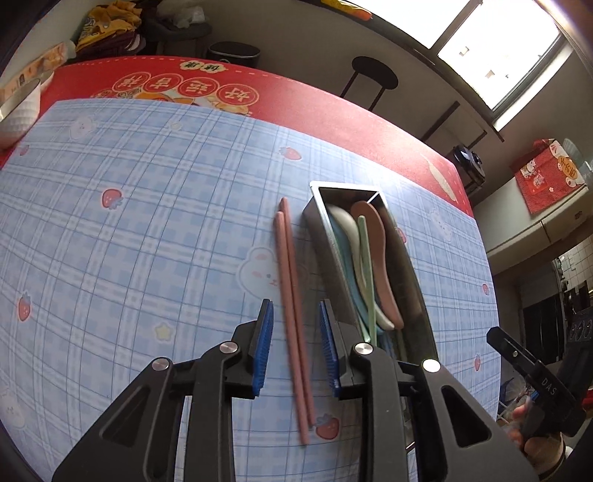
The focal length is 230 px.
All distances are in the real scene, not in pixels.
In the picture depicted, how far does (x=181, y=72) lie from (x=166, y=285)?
0.40 meters

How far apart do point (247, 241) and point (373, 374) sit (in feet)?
0.56

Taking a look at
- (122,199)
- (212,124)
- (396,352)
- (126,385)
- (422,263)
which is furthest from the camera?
(422,263)

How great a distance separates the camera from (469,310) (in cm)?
29.2

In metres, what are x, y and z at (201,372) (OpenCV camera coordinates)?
(-0.032, 0.043, 0.065)

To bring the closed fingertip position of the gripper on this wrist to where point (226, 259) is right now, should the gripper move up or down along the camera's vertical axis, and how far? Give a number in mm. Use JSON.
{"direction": "up", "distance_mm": 23}

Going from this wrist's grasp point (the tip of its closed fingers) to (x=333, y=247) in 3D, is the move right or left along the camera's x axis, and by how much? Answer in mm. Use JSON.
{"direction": "right", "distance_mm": 33}

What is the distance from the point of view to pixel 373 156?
0.36 m

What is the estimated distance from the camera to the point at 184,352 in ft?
0.49

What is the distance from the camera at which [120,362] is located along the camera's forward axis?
125mm

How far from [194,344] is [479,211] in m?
2.02

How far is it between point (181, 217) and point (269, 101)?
0.852 ft

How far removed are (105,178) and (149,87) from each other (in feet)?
0.70

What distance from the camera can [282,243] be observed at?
8.52 inches

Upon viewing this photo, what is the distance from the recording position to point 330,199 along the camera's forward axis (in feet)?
0.78

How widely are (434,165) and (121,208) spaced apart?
606 millimetres

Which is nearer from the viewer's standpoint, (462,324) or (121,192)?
(121,192)

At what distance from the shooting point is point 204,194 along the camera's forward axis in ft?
0.70

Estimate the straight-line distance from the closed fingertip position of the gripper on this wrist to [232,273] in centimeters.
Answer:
8.3

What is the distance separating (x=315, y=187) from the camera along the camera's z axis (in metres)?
0.21

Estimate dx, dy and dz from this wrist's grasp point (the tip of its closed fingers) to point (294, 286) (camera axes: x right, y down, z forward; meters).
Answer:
(0.000, 0.001, 0.072)

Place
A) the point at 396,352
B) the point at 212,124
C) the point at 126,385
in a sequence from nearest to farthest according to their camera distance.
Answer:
the point at 126,385 → the point at 396,352 → the point at 212,124

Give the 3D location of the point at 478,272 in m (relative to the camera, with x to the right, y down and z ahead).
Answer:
(0.369, 0.052, 0.348)

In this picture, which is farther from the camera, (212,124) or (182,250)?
(212,124)

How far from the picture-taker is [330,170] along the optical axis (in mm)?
295

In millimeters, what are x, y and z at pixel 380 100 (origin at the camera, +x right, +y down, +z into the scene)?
(469, -801, 1003)

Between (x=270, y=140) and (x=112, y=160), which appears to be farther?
(x=270, y=140)
